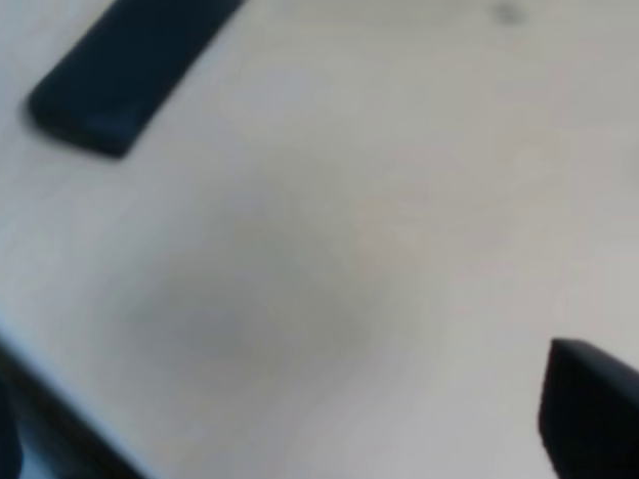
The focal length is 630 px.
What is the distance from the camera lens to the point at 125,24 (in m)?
0.45

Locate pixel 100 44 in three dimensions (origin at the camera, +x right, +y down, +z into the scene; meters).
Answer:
(-0.151, -0.135, 0.443)

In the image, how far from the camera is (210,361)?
1.178 ft

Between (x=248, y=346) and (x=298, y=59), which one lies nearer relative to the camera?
(x=248, y=346)

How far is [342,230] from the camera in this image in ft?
1.29

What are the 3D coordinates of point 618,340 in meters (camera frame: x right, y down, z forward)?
(0.171, 0.058, 0.361)

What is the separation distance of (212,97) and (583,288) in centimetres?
27.2

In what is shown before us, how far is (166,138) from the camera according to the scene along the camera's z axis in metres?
0.43

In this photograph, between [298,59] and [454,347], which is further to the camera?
[298,59]

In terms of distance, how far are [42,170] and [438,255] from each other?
26.2cm

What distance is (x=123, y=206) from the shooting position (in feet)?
1.33

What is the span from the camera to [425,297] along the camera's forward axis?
37.4cm

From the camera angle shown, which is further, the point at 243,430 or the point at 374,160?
the point at 374,160

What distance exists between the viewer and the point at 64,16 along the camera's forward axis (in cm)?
47.1

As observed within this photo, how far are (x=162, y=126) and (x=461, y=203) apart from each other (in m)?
0.21

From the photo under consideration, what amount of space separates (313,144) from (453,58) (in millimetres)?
122

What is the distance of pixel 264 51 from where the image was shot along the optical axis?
457 mm

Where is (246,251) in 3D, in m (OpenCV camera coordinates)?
(-0.045, 0.007, 0.389)

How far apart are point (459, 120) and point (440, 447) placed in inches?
8.51

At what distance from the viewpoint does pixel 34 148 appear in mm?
423

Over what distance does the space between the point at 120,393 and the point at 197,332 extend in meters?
0.05
